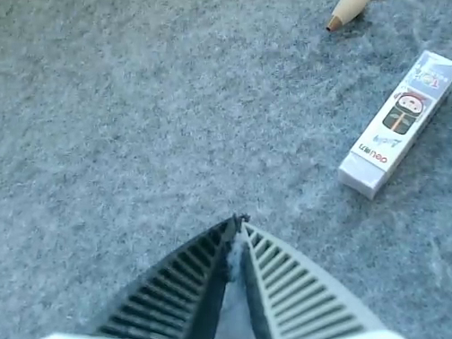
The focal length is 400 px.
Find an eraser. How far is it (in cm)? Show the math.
Location: (395, 128)
Edges: (352, 186), (446, 58)
Size in pixels = √((446 - 352)² + (186 - 58)²) = 159 px
Physical size ≈ 6.0 cm
Depth = focal length · physical size / size in pixels = 400 · 6.0 / 159 = 15.1 cm
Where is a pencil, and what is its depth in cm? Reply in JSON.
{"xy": [352, 4], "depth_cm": 18.6}
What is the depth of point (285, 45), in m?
0.192
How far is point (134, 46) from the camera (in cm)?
21.6
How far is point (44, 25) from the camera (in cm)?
24.0
